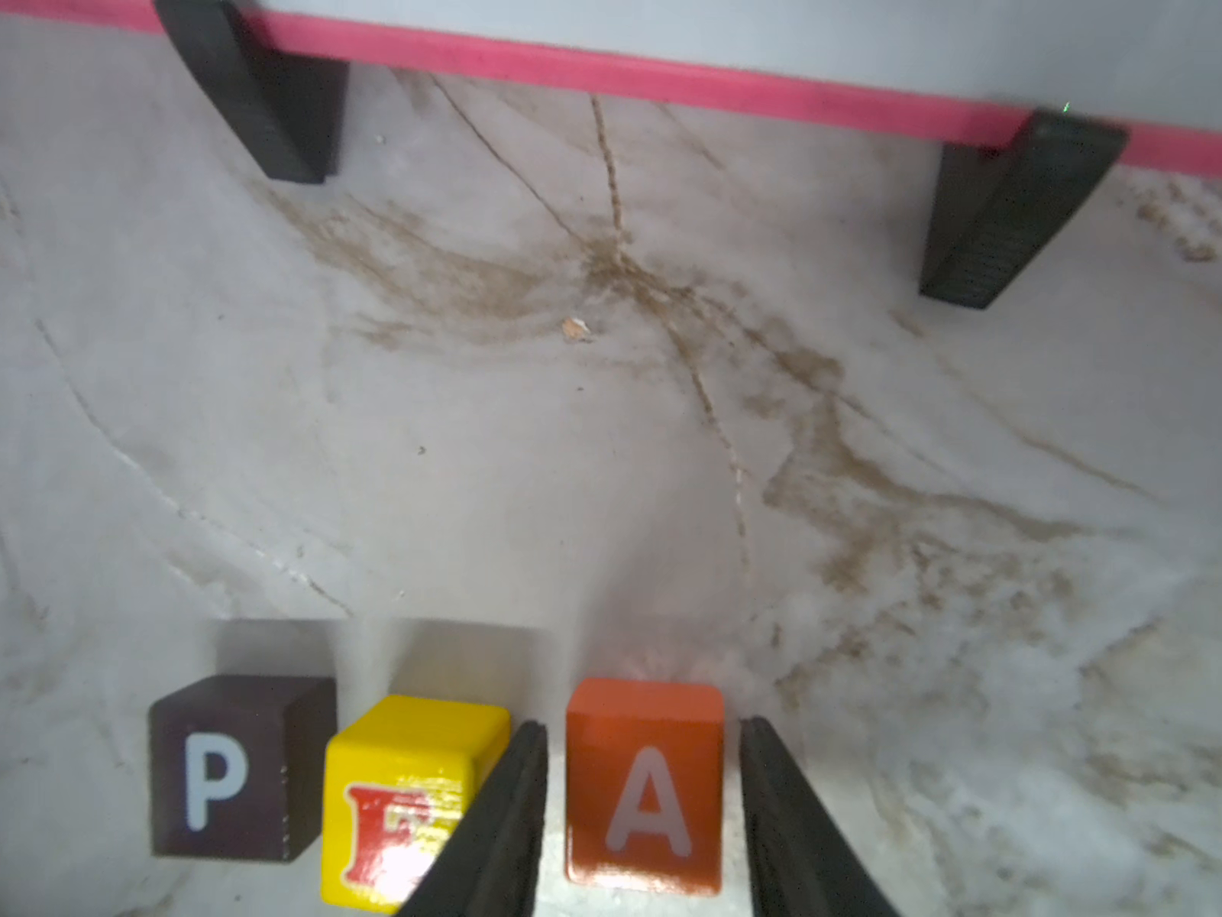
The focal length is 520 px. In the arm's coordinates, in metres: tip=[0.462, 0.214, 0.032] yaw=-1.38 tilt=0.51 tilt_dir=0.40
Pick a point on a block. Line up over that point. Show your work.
Block: pixel (646, 782)
Spot straight below the gripper: (649, 749)
Offset right in the picture: about 0.001 m
Offset up in the picture: about -0.002 m
Picture right, in the arm's axes = (cos(yaw), sin(yaw)) = (cos(-1.38), sin(-1.38)) = (0.190, -0.982)
Picture up, in the arm's axes = (-sin(yaw), cos(yaw)) = (0.982, 0.190)
Move = offset right * picture right + offset up * picture up = 0.001 * (0.190, -0.982) + (-0.002) * (0.982, 0.190) = (-0.002, -0.001) m
Target = tip + move = (0.462, 0.214) + (-0.002, -0.001) = (0.460, 0.213) m
Length of the move = sqrt((-0.002)^2 + (-0.001)^2) = 0.002 m
Lined up before the move (within 0.02 m)? 0.002 < 0.02, so yes
